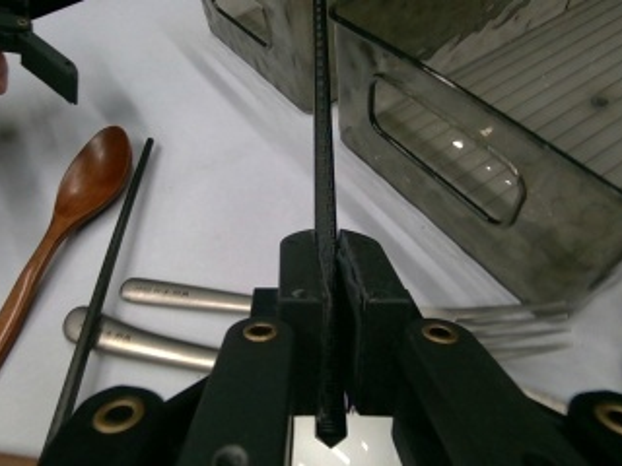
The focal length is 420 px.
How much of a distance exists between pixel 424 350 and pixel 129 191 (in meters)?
0.216

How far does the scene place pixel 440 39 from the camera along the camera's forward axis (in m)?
0.252

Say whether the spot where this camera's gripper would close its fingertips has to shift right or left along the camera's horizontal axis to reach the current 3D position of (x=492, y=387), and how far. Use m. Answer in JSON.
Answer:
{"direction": "right", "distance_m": 0.023}

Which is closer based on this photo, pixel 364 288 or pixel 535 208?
pixel 364 288

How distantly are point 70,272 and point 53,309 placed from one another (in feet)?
0.070

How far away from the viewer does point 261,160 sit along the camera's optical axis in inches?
9.84

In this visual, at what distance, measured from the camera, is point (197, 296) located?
0.195m

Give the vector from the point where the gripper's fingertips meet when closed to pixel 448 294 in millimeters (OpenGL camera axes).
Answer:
(58, -20, -75)

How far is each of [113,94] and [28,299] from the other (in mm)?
176

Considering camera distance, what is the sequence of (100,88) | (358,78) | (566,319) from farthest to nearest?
1. (100,88)
2. (358,78)
3. (566,319)

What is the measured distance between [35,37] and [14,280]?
0.139 meters

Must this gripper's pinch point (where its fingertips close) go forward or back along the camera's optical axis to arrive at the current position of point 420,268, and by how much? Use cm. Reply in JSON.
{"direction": "forward", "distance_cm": 8.3}

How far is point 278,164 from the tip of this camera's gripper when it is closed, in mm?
143

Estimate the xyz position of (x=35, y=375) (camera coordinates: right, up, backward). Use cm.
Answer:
(-12.5, -6.5, -18.3)

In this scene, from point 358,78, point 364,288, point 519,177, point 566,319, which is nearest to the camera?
point 364,288

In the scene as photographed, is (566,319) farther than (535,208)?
Yes

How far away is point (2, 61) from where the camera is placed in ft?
0.784

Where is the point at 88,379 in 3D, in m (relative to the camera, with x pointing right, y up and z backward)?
(-0.099, -0.065, -0.180)

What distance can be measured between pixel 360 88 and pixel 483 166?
0.257 ft

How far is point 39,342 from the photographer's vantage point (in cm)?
19.3

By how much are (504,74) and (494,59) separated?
0.018 metres

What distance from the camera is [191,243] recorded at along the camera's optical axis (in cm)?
21.9

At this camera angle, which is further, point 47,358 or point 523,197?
point 47,358

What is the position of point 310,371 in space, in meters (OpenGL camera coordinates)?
(0.000, -0.025, -0.075)

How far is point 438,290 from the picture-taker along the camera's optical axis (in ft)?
0.620

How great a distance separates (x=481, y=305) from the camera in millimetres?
183

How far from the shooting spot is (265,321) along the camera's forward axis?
0.235ft
